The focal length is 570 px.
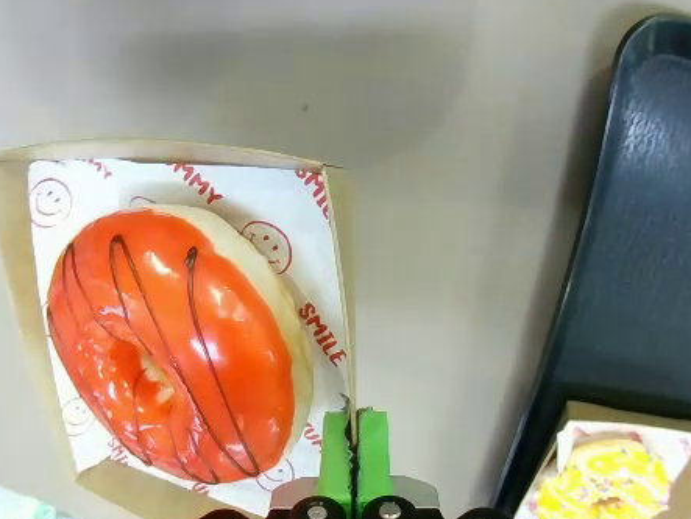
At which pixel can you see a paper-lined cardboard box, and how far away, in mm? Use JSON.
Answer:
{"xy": [331, 240], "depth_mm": 137}

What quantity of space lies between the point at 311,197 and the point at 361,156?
0.16 metres

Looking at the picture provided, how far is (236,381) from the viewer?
0.433 feet

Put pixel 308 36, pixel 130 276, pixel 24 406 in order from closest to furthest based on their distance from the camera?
pixel 130 276 → pixel 308 36 → pixel 24 406

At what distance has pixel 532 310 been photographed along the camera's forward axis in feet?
1.03

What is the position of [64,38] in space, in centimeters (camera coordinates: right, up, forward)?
(-16.4, 13.2, 28.7)

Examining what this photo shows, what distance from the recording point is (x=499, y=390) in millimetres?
339

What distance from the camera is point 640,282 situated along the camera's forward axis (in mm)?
291

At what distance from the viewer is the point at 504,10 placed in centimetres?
24.7

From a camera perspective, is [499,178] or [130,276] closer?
[130,276]

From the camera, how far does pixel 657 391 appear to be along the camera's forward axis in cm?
31.7

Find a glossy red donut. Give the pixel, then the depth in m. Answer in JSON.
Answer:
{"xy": [173, 348], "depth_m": 0.131}

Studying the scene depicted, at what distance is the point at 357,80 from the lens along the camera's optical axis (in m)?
0.27

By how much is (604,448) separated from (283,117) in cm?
26.2

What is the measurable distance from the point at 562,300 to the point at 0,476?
1.857 feet

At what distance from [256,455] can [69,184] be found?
0.09 meters

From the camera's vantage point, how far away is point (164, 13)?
0.27 m

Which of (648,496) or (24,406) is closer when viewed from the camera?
(648,496)

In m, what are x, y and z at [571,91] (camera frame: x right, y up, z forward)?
(0.112, 0.085, 0.259)
